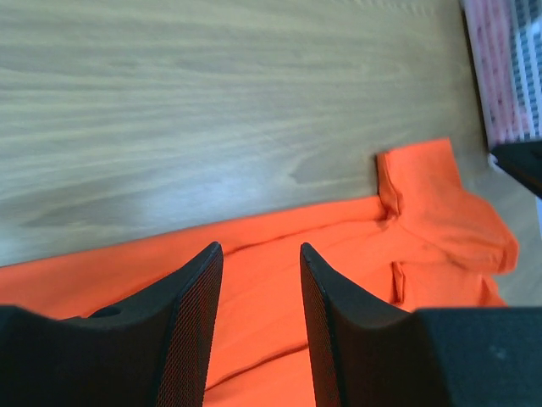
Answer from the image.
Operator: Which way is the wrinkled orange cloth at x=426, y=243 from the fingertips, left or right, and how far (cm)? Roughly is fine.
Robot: right 17 centimetres
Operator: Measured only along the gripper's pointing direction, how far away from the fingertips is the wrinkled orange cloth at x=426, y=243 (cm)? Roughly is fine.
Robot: around 12 centimetres
